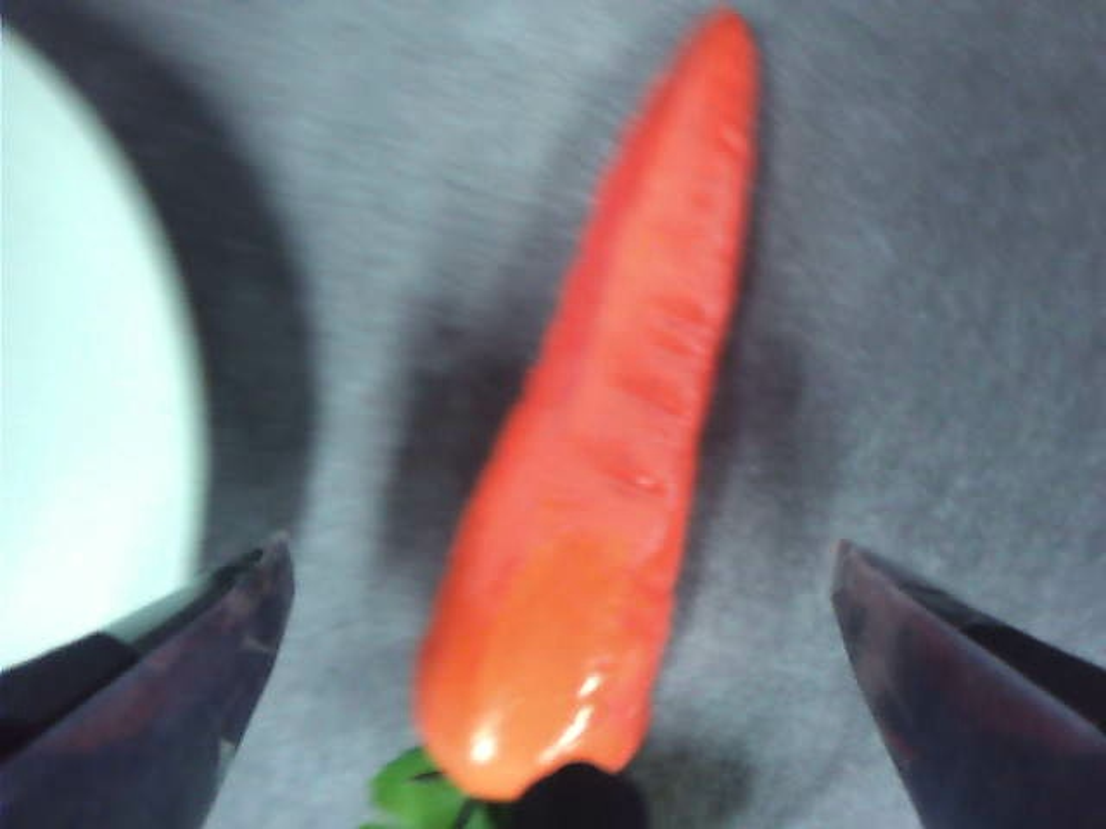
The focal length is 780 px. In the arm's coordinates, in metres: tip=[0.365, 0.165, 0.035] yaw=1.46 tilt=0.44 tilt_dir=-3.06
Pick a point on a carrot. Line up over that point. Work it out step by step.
Carrot: pixel (597, 486)
Where the gripper would land: (566, 562)
Offset right in the image ≈ 0.006 m
Offset up in the image ≈ 0.014 m
Image right, in the arm's axes = (cos(yaw), sin(yaw)) = (cos(1.46), sin(1.46)) = (0.111, 0.994)
Image up, in the arm's axes = (-sin(yaw), cos(yaw)) = (-0.994, 0.111)
Move = offset right * image right + offset up * image up = 0.006 * (0.111, 0.994) + 0.014 * (-0.994, 0.111) = (-0.013, 0.008) m
Goal = tip + move = (0.365, 0.165) + (-0.013, 0.008) = (0.352, 0.173) m
Length of the move = sqrt((-0.013)^2 + 0.008^2) = 0.015 m
Lined up to begin with (within 0.02 m)? 0.015 < 0.02, so yes
